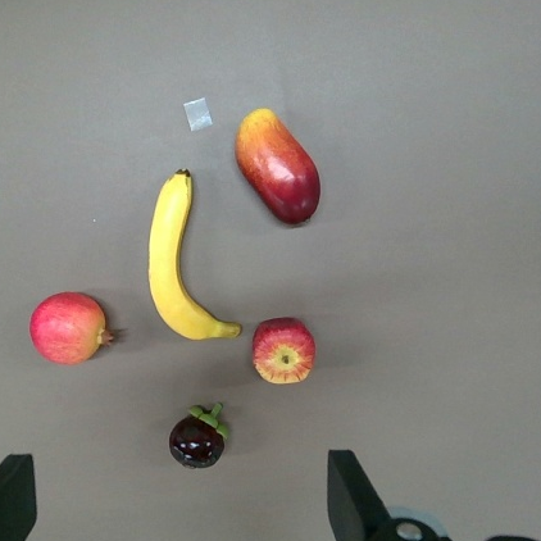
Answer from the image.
<question>With the origin at the red apple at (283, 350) and x increasing to the right in the image, is the yellow banana's x coordinate positive or negative?</question>
<answer>negative</answer>
<question>If the yellow banana were in the middle of the frame, which direction, right or left, would the camera turn to put the red apple there instead?</question>
<answer>right</answer>
